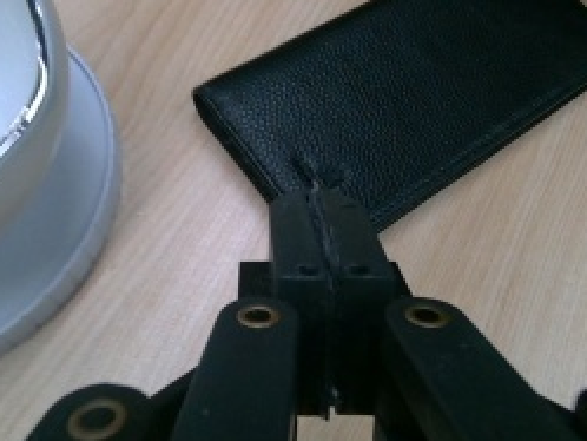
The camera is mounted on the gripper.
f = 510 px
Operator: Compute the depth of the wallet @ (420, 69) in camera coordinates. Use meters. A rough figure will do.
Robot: about 0.23 m
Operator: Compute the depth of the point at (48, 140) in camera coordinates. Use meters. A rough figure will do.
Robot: about 0.15 m
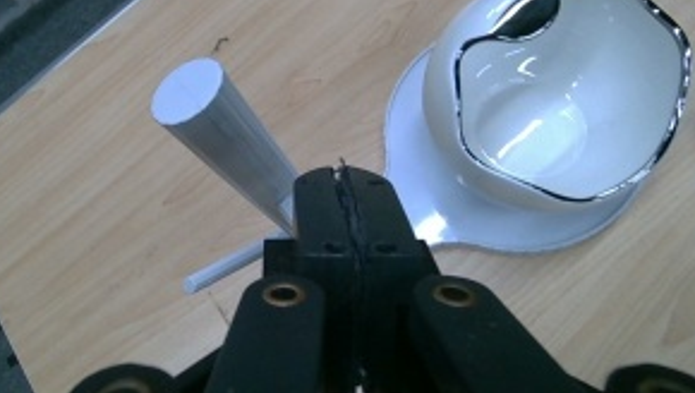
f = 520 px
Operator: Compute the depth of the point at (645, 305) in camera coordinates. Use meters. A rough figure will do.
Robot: about 0.33 m
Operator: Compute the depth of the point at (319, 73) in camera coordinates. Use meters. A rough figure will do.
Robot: about 0.40 m
